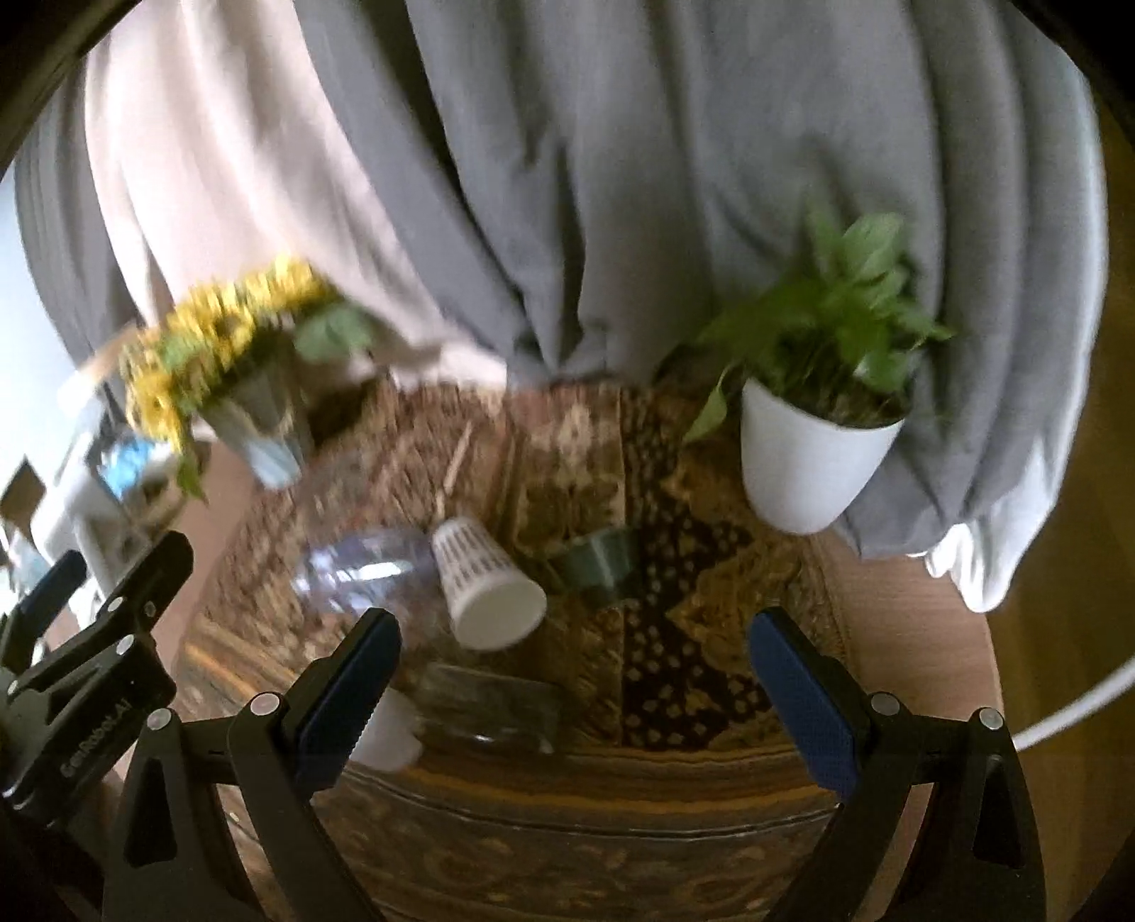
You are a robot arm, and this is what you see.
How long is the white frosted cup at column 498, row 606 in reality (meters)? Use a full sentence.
The true length of the white frosted cup at column 498, row 606, not its pixel size, is 0.107 meters.
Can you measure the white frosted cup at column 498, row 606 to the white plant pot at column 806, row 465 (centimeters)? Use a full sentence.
The 3D distance between the white frosted cup at column 498, row 606 and the white plant pot at column 806, row 465 comes to 25.2 centimeters.
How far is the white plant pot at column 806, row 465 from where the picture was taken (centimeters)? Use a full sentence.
From the lens, the white plant pot at column 806, row 465 is about 29.6 centimeters away.
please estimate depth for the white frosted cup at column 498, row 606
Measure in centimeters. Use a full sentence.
The estimated depth of the white frosted cup at column 498, row 606 from the camera is 30.6 centimeters.
